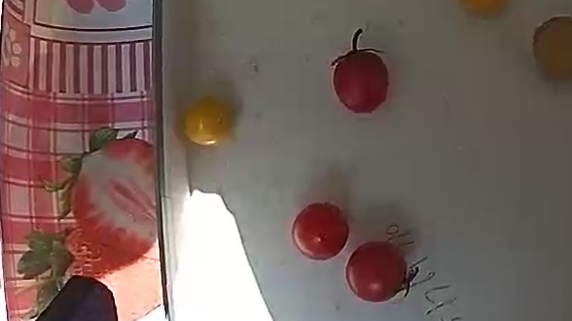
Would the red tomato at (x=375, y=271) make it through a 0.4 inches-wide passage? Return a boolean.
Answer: False
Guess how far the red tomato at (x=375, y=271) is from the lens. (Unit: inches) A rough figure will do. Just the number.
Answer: 8
